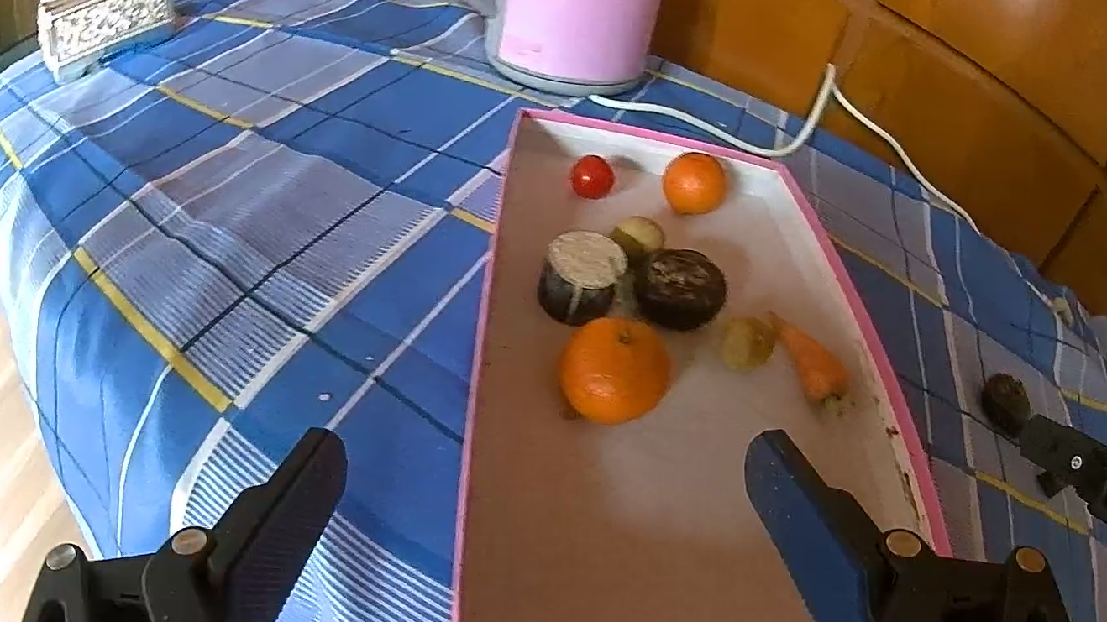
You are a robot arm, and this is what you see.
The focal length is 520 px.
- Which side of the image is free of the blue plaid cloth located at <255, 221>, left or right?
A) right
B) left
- A)
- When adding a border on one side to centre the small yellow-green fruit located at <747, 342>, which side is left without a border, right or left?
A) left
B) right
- A)
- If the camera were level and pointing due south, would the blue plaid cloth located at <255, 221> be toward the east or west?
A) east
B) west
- A)
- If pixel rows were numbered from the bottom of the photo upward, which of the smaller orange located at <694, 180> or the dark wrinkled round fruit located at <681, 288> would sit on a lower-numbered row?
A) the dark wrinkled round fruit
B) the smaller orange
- A)
